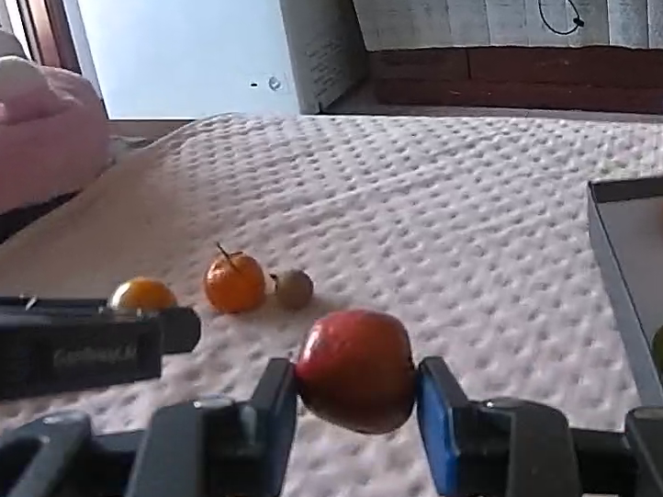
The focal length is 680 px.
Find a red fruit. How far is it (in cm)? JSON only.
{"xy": [353, 369], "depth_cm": 12.9}
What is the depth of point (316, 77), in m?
2.08
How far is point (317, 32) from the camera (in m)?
2.07
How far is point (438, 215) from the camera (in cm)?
50.4
